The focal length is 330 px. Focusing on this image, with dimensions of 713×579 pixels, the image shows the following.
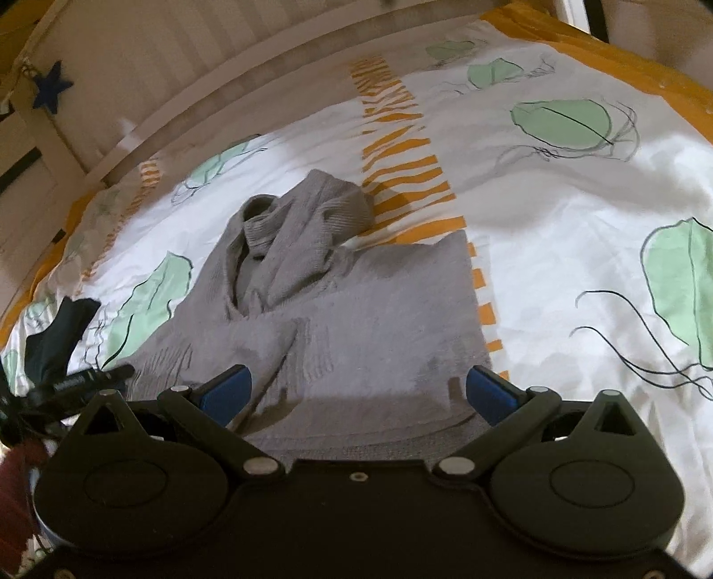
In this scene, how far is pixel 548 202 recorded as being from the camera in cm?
23.0

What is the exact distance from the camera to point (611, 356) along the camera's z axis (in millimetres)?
144

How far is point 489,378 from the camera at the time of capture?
0.111 m

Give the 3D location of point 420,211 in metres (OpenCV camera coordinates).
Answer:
(0.056, -0.076, 0.300)

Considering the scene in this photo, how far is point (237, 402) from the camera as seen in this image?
0.375ft

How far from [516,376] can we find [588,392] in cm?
4.4

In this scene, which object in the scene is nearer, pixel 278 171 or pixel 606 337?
pixel 606 337

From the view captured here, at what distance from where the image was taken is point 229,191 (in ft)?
1.769

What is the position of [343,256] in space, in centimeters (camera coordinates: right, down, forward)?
(-1.5, -3.2, 28.7)

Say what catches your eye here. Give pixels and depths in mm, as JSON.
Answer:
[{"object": "patterned duvet", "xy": [557, 214], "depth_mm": 220}, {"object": "grey garment", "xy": [339, 321], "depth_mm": 245}, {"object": "wooden rail", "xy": [183, 102], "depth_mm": 870}]

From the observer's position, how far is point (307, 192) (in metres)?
0.299

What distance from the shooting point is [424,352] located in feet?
0.643

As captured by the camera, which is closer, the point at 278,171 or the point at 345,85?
the point at 278,171

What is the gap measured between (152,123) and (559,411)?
132.0 cm

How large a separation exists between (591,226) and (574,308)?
0.236 feet

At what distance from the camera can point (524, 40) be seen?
505 mm

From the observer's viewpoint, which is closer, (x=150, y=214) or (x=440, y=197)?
(x=440, y=197)

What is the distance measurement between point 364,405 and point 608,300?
6.47 inches
